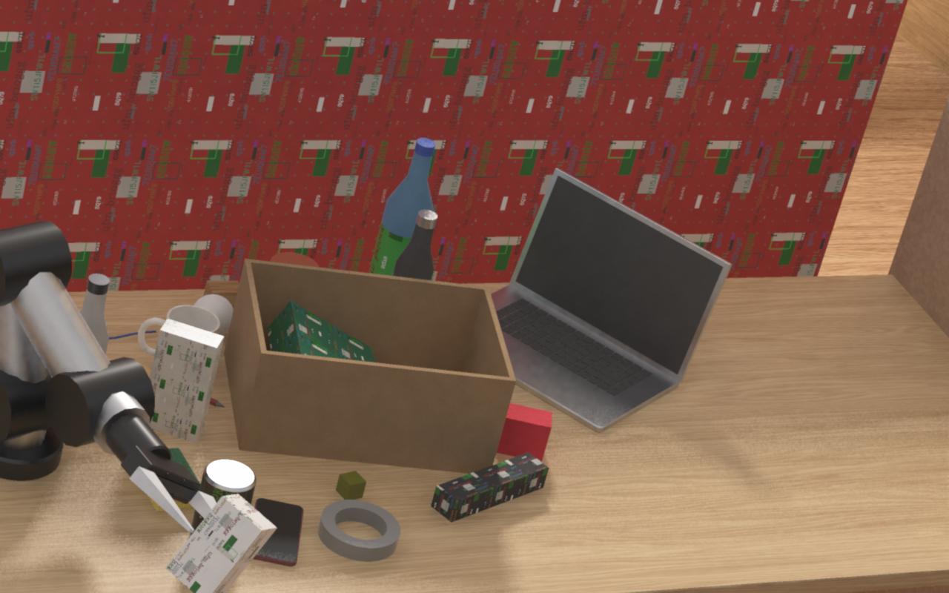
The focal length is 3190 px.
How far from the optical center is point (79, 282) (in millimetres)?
5205

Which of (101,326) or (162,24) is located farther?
(162,24)

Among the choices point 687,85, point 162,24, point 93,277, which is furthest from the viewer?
point 687,85

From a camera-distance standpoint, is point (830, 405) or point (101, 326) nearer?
point (101, 326)

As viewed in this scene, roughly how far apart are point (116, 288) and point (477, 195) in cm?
64.1

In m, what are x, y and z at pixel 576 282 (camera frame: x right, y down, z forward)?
(0.165, -0.023, 5.162)

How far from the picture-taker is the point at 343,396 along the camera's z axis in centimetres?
463.1

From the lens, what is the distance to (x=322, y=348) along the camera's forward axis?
4.748m

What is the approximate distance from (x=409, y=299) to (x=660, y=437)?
0.452 meters

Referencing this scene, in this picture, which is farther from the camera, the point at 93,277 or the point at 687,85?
the point at 687,85

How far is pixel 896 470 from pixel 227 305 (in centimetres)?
108.3

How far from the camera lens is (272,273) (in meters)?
4.798

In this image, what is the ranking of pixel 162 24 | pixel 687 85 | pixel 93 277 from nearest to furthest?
1. pixel 93 277
2. pixel 162 24
3. pixel 687 85

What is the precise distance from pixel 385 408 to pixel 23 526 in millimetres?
582

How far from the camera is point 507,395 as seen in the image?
15.334ft

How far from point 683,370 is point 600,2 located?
2.159ft

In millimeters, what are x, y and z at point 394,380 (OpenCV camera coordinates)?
(-116, 122, 4630)

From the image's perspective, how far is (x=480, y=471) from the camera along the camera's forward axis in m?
4.679

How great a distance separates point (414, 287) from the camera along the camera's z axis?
4850 mm

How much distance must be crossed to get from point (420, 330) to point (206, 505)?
70.5 centimetres

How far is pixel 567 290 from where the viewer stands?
203.62 inches

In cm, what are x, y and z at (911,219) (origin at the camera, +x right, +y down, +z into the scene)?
(75.7, -13.4, 552.8)

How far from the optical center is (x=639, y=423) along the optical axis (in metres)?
4.969
